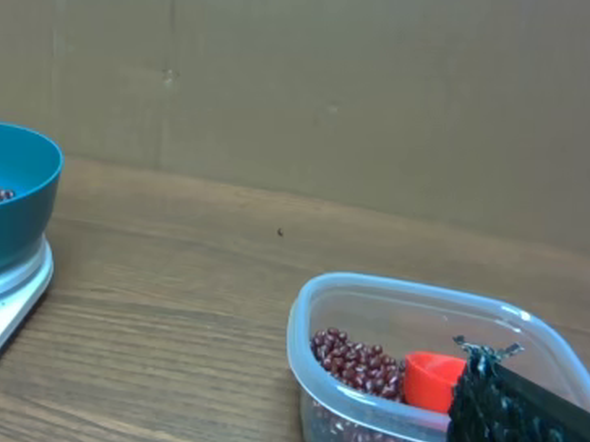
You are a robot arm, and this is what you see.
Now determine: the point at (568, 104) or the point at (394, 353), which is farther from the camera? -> the point at (568, 104)
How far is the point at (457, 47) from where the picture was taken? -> 55.7 centimeters
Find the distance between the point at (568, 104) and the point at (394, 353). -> 36.0 centimeters
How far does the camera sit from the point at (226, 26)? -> 55.5 centimeters
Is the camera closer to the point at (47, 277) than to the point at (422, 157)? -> yes
